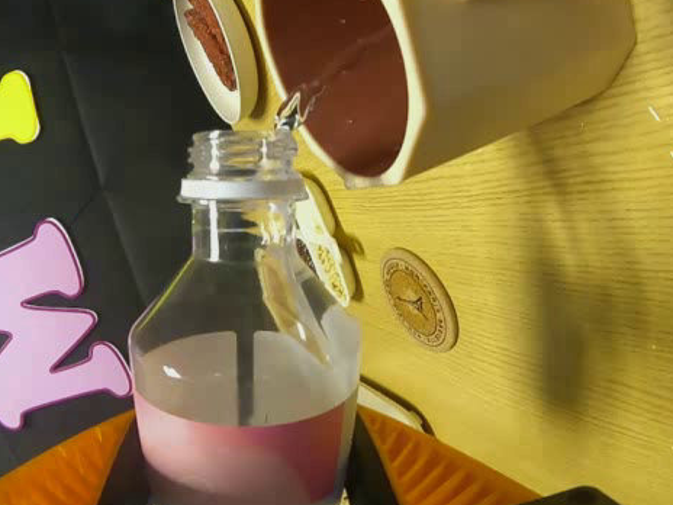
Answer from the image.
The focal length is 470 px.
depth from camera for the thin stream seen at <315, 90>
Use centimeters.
roughly 11.3 cm
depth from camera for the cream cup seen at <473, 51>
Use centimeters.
roughly 6.5 cm
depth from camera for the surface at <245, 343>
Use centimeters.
roughly 10.2 cm
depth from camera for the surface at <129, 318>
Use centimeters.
roughly 71.1 cm
